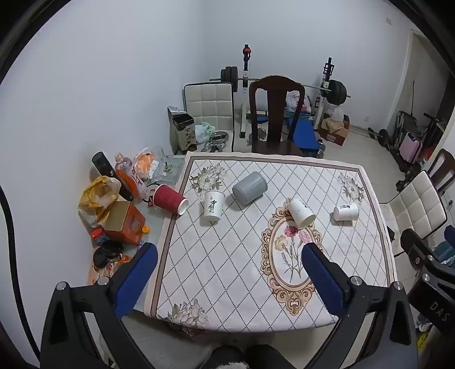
Q1. Can you tell how far the small white cup located at (x=348, y=212) is from the camera? No need to be exact. Reply in plain English.
A1. Somewhere near 52 centimetres.

Q2. Can you tell how far the white paper cup located at (x=302, y=214) is from the camera? No need to be exact. Reply in plain English.
A2. Somewhere near 52 centimetres.

Q3. Can you tell how far the grey cup located at (x=253, y=185) is from the camera? No need to be exact. Reply in plain English.
A3. Somewhere near 58 centimetres.

Q4. The grey cup located at (x=253, y=185) width? No need to be exact. Reply in plain English.
A4. 8 centimetres

Q5. How far does the grey cup located at (x=253, y=185) extend at its longest? No need to be exact. Reply in plain English.
A5. close to 12 centimetres

